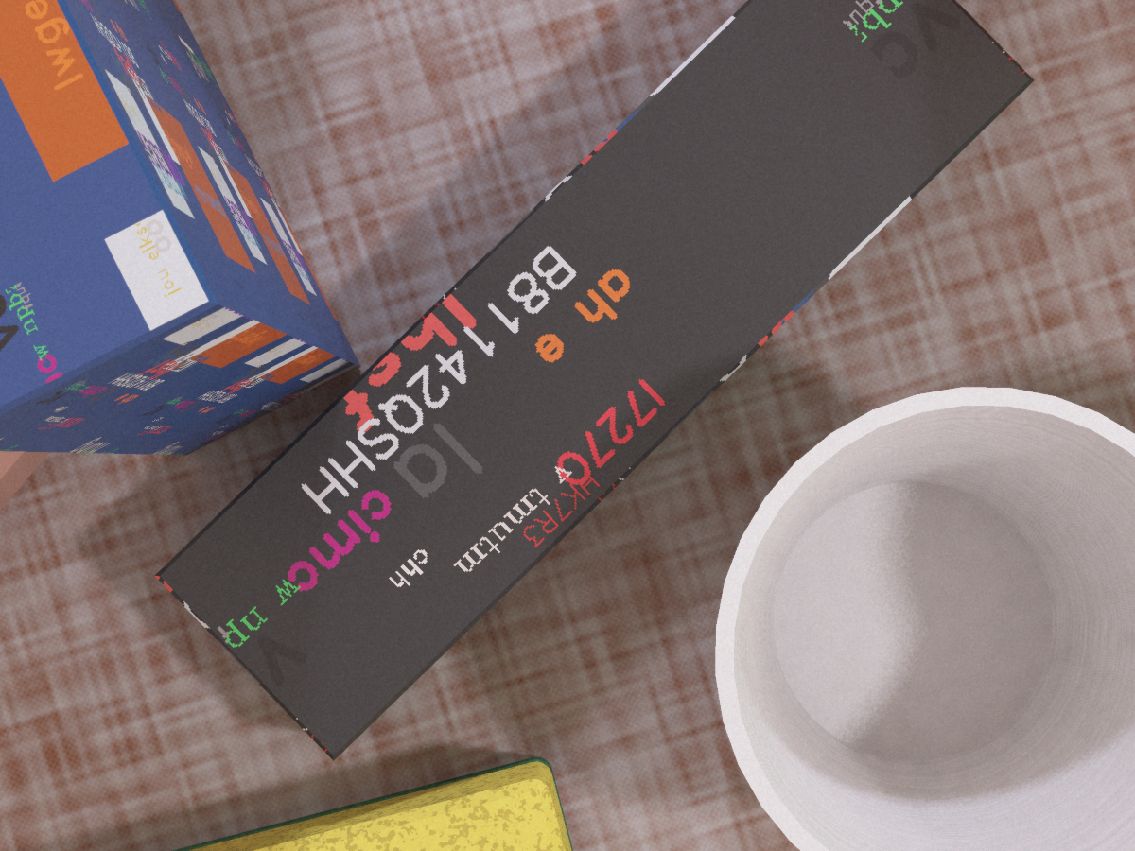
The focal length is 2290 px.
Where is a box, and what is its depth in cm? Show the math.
Pixel: (583, 344)
Opposite edges: (505, 236), (683, 420)
Size in pixels = √((683 - 505)² + (420 - 236)²) = 256 px
Physical size ≈ 4.7 cm
Depth = focal length × physical size / size in pixels = 2290 × 4.7 / 256 = 42.0 cm
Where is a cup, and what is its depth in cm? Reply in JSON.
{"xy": [941, 632], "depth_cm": 45.1}
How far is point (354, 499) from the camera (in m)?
0.421
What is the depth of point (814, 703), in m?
0.451
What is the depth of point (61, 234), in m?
0.277
